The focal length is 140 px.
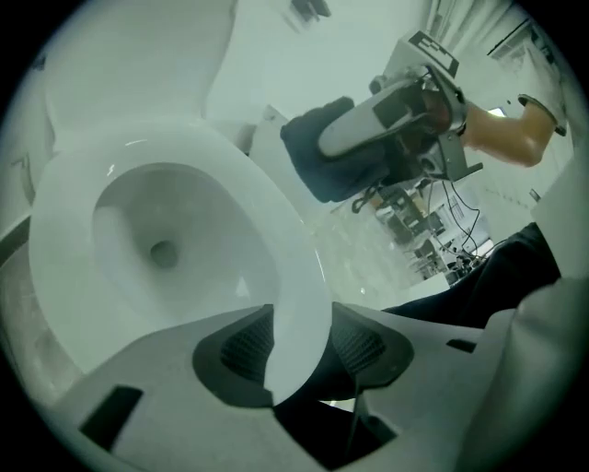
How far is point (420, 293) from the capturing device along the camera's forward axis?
5.146ft

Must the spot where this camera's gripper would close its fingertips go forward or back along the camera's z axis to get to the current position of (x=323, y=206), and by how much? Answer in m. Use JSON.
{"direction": "forward", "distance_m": 0.692}

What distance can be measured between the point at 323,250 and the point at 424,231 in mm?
3585

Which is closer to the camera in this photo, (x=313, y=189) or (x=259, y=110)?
(x=313, y=189)

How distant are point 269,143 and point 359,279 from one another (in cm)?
114.7

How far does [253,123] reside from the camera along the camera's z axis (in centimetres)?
76.1

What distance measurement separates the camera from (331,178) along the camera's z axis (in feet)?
0.386

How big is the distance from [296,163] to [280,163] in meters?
0.680

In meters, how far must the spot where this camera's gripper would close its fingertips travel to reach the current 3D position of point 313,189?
0.099

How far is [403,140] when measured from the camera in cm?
10.0

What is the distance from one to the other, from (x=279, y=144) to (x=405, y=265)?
294.6 centimetres

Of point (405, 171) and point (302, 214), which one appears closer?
point (405, 171)

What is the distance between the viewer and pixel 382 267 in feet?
4.980

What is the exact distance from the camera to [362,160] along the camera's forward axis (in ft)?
0.358

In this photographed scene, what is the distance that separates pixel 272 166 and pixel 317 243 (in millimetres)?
593

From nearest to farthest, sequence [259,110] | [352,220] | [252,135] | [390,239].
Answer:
[259,110] < [252,135] < [352,220] < [390,239]

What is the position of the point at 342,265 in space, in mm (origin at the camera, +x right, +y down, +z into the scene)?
(331, 221, 1031)

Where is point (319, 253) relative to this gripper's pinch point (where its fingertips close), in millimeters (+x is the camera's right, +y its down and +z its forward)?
(130, 62, 836)

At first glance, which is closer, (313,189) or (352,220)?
(313,189)

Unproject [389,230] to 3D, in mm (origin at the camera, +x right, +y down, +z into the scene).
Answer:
(2179, -152, 3035)

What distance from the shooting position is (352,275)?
3.396 feet

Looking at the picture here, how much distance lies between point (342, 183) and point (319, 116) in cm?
6.8

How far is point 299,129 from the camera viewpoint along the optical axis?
0.111 meters

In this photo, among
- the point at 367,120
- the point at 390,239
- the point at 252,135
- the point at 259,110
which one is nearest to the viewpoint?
the point at 367,120

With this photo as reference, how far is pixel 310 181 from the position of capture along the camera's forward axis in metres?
0.123

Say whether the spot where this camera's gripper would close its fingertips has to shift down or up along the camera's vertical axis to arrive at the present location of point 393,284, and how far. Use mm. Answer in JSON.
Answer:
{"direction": "down", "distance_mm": 532}

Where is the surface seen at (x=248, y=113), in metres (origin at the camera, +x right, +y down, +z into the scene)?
(-0.312, -0.753, 0.665)
